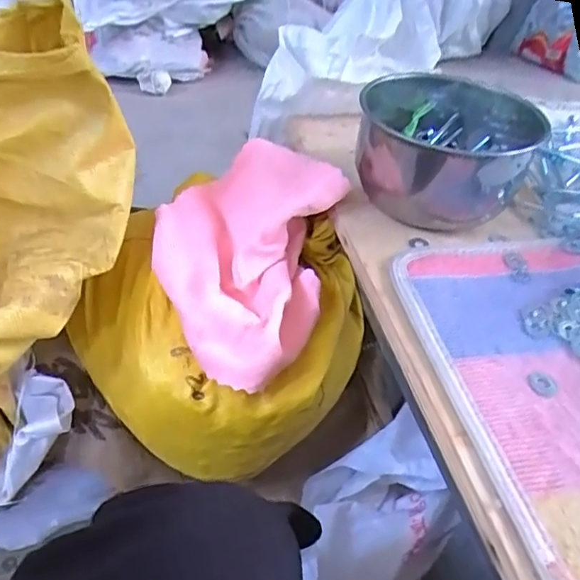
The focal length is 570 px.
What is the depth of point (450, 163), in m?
0.53
